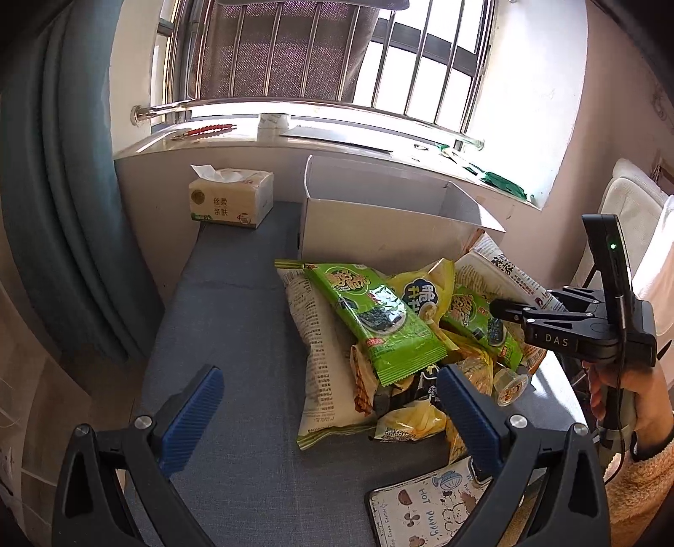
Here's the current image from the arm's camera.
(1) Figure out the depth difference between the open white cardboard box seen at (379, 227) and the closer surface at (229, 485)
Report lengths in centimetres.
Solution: 13.8 cm
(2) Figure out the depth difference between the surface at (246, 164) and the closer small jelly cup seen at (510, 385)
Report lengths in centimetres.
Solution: 23.1 cm
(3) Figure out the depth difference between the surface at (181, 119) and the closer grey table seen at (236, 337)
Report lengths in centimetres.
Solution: 47.4 cm
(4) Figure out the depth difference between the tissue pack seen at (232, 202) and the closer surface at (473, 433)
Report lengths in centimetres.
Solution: 31.3 cm
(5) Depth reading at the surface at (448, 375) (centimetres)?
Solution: 9.8 cm
